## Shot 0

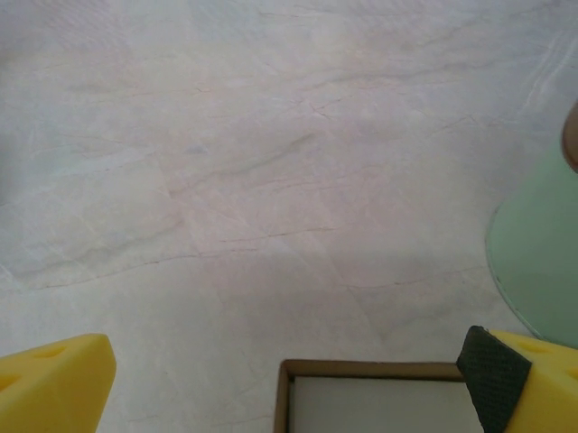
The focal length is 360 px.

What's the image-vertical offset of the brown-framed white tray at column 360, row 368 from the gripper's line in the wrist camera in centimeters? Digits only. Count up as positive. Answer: -5.0
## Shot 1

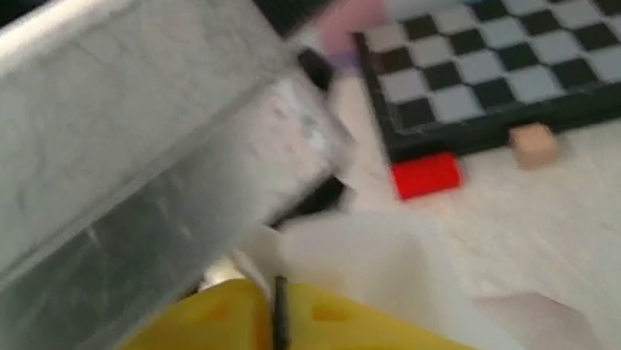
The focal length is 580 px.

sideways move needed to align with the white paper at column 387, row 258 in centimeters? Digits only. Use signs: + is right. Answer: +2.2
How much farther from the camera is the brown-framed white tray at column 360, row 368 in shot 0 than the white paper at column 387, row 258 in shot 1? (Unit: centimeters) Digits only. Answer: 4.1
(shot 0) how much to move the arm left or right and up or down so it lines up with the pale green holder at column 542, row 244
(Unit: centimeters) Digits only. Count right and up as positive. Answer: (+10.1, +0.1)
